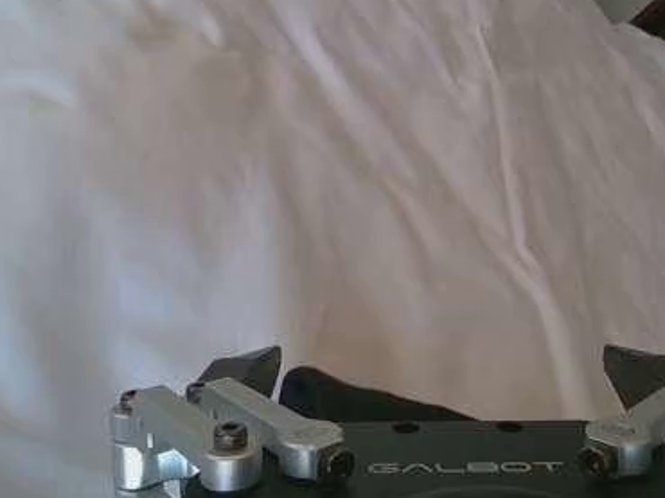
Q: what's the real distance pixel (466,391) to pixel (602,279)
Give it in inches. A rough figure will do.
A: Estimated: 10 inches.
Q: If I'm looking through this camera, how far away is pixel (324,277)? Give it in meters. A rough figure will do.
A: It's about 0.31 meters away.
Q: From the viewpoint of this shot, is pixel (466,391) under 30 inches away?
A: Yes.
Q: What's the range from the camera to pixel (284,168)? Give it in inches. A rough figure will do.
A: About 13 inches from the camera.
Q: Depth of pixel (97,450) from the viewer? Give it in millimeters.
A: Roughly 220 millimeters from the viewpoint.
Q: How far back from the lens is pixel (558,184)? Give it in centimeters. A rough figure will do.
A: 57 centimeters or so.
